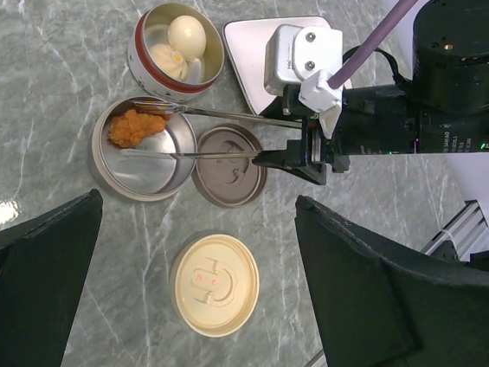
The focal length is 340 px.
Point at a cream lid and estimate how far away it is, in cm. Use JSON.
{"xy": [214, 284], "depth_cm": 41.5}
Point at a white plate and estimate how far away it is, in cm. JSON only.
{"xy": [251, 55], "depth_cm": 52.0}
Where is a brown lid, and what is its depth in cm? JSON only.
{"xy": [229, 178], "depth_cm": 46.1}
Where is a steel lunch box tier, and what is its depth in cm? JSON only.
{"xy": [100, 164], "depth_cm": 33.7}
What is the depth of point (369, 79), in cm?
69.7
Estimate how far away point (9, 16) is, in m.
0.367
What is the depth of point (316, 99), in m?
0.208
